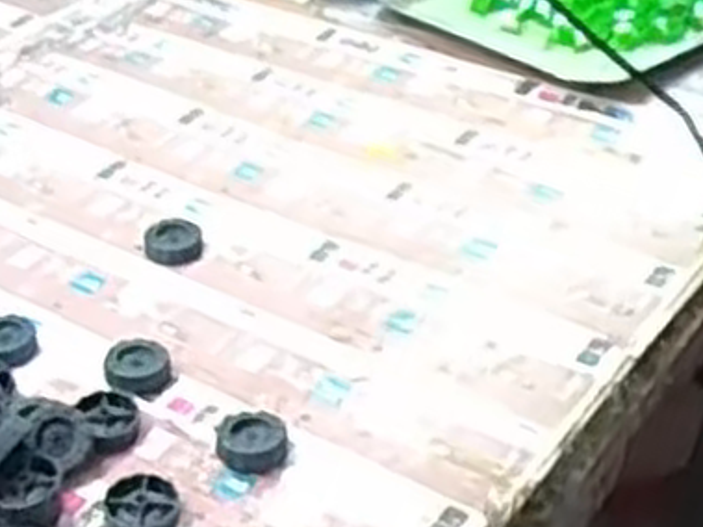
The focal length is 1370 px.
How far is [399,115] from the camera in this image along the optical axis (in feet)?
3.60

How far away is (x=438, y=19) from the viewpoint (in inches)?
48.55

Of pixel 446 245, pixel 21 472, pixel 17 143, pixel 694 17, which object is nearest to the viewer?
pixel 21 472

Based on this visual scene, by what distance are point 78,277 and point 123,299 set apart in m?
0.04

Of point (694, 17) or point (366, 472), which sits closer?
point (366, 472)

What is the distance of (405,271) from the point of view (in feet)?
2.98

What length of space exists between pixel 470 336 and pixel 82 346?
0.779 feet

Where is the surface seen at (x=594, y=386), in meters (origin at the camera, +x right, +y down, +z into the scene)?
(0.137, 0.071, 0.813)

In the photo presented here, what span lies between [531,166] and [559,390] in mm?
267

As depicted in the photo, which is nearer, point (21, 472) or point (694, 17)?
point (21, 472)

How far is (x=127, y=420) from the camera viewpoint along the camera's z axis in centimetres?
77.2

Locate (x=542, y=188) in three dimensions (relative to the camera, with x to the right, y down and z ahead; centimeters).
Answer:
(13.4, -5.4, 100.3)

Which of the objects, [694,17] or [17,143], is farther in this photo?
[694,17]

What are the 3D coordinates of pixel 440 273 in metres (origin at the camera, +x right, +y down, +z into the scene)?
(0.056, 0.007, 0.909)

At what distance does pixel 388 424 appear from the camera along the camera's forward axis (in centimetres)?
78.7

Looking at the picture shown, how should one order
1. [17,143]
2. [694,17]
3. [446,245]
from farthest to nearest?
[694,17] > [17,143] > [446,245]

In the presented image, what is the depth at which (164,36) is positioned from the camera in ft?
4.03

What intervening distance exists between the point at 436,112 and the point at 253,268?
26.5 centimetres

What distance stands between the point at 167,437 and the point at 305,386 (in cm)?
9.2

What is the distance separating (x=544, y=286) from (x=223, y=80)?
1.235 feet

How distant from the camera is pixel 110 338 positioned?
2.805 ft

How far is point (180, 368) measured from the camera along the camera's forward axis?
2.695ft

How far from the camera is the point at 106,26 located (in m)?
1.25
